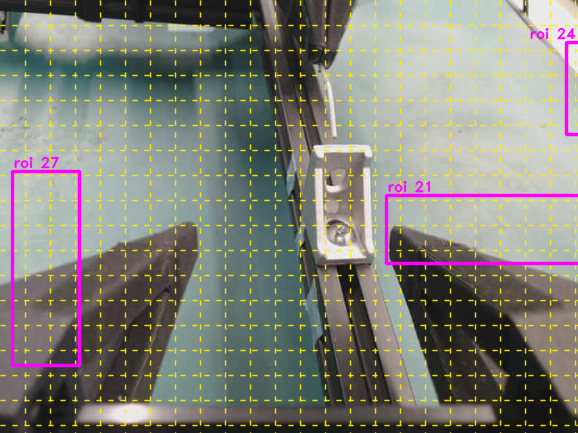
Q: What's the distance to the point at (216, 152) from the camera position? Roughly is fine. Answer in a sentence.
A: In this image, the depth of the point at (216, 152) is roughly 27 centimeters.
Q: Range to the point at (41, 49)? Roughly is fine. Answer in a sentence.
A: The z-distance from the camera to the point at (41, 49) is 32 centimeters.
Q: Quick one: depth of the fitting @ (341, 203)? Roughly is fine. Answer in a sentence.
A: The fitting @ (341, 203) appears at a camera distance of 19 centimeters.
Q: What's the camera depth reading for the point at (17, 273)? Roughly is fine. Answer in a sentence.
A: From where the picture was taken, the point at (17, 273) is about 21 centimeters away.
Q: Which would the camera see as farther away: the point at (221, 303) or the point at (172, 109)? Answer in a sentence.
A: Seen from the camera, of the point at (221, 303) and the point at (172, 109) the further one is the point at (172, 109).
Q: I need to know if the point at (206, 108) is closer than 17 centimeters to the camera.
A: No
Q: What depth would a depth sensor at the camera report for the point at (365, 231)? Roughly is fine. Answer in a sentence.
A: From the look of it, the point at (365, 231) is 19 centimeters from the camera.
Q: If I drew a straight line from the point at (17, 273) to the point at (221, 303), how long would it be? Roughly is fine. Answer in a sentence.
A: The actual distance between the point at (17, 273) and the point at (221, 303) is close to 8 centimeters.
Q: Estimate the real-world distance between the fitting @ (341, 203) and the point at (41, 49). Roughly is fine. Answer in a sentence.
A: The direct distance between the fitting @ (341, 203) and the point at (41, 49) works out to 22 centimeters.
